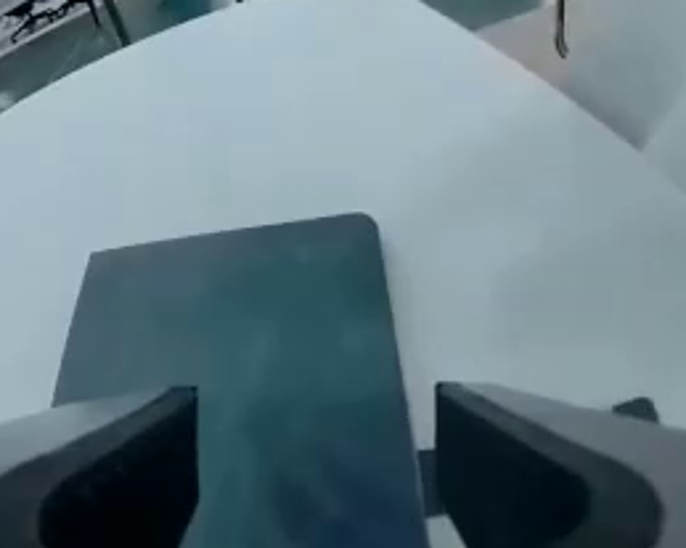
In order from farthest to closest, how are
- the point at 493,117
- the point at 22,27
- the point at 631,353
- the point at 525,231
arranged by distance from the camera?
the point at 22,27 > the point at 493,117 > the point at 525,231 > the point at 631,353

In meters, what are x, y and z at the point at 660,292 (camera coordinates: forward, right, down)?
(0.155, 0.141, 0.014)

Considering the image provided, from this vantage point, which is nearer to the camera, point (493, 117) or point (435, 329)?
point (435, 329)

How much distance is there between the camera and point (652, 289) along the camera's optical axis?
0.156 meters

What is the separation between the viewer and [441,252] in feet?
0.591

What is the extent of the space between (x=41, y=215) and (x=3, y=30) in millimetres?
5661

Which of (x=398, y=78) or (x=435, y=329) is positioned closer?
(x=435, y=329)

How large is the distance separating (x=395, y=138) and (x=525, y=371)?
139 mm

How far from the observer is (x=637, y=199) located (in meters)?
0.177

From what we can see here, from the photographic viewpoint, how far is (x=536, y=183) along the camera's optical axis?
19.0 centimetres

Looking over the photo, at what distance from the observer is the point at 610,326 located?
0.153 metres

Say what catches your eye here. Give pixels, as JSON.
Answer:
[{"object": "notebook", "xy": [260, 358]}]

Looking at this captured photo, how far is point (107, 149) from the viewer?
24.7 cm

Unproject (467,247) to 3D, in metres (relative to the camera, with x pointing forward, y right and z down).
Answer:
(0.180, 0.057, -0.011)

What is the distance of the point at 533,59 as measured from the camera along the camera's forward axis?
4.496 ft

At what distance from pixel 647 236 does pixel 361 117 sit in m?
0.169

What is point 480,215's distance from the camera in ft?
0.610

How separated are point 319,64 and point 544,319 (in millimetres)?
221
